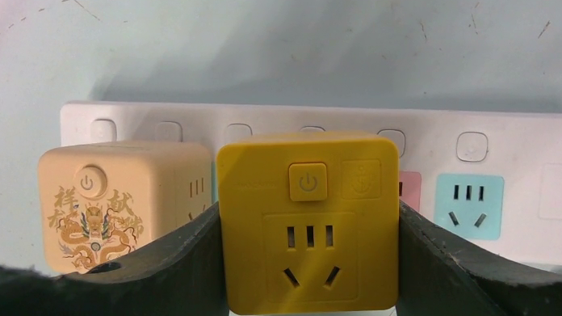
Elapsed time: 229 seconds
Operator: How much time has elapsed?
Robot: 229 seconds have elapsed.
Operator: What gripper opening do I need for the square yellow plastic cube adapter at x=307, y=221, in cm? Round it.
Robot: 6
Operator: ok so the long white power strip at x=525, y=142 and the square yellow plastic cube adapter at x=307, y=221, which one is further away from the camera in this shot
Robot: long white power strip
Operator: dist the long white power strip at x=525, y=142 to the square yellow plastic cube adapter at x=307, y=221, in cm? Round it.
Robot: 13
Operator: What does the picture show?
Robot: Dark gripper fingers are around a yellow cube-shaped plug adapter above a long white power strip, with a beige cube adapter bearing a dragon design to the left.
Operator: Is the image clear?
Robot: The image is fairly clear and evenly lit, though a bit soft.
